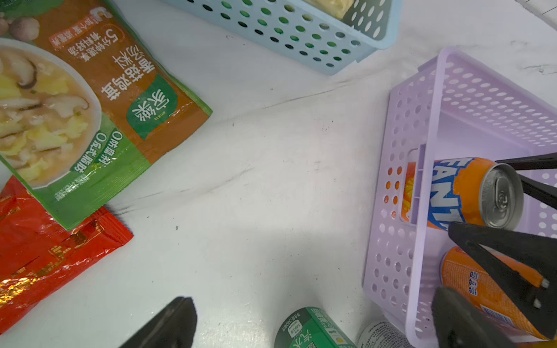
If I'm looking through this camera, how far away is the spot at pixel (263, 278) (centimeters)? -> 23.7 centimeters.
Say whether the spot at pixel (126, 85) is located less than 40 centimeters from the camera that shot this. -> Yes.
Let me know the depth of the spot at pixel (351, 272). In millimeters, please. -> 266 millimeters.
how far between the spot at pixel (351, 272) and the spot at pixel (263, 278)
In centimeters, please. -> 10.1 centimeters.
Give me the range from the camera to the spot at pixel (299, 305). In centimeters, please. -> 24.9 centimeters.
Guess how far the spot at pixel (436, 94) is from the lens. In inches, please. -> 8.0 inches.
